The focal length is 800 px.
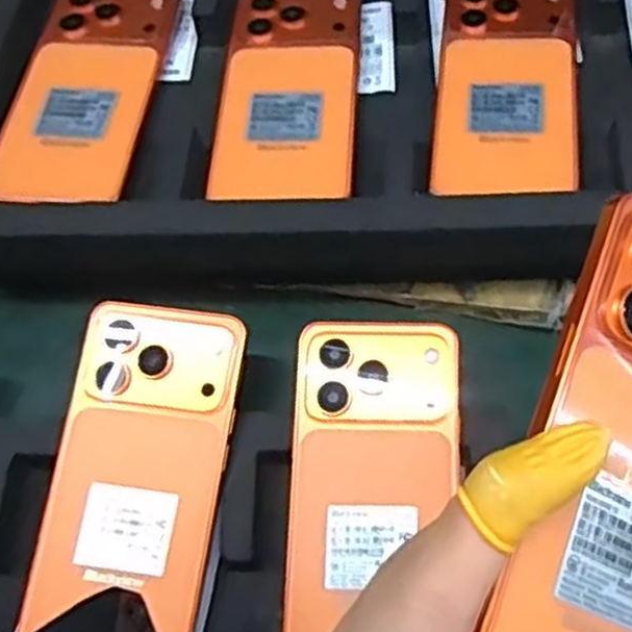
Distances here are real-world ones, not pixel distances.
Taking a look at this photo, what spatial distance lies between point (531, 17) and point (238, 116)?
17.6cm

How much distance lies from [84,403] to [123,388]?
0.76 inches

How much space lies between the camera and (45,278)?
0.447m

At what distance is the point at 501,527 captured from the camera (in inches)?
7.67

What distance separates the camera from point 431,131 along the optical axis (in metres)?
0.423

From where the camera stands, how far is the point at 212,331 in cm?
38.8

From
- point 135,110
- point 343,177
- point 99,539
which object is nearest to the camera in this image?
point 99,539

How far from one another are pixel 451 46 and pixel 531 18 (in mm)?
50

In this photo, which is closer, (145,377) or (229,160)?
(145,377)

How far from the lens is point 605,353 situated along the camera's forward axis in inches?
8.77

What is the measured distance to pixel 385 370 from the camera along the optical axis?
374 mm

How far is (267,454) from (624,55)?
0.957 feet

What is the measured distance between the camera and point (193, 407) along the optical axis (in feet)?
1.253

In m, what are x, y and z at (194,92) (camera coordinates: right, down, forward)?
(-0.067, -0.128, 0.469)

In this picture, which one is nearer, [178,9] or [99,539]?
[99,539]

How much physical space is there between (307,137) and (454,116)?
0.079 m

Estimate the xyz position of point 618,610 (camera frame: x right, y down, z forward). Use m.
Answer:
(0.086, 0.083, 0.220)

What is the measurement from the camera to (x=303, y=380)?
377mm

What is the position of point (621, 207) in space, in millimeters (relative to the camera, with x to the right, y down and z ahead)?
(92, -32, 231)

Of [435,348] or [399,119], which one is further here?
[399,119]

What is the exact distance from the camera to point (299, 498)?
36.4cm

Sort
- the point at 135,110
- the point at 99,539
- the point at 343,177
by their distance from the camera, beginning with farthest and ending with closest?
the point at 135,110, the point at 343,177, the point at 99,539

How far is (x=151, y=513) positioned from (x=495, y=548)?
0.700 feet
